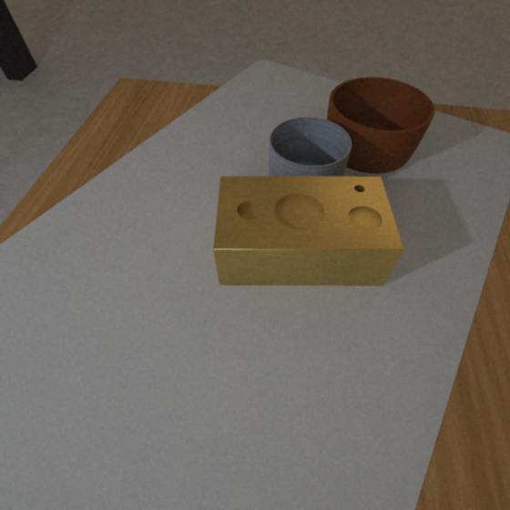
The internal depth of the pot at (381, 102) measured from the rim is 2 inches.
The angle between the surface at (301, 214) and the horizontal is 0°.
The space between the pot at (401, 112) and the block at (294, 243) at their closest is 2 inches.
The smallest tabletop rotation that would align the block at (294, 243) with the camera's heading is 89°.
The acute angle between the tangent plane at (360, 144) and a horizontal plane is 87°.
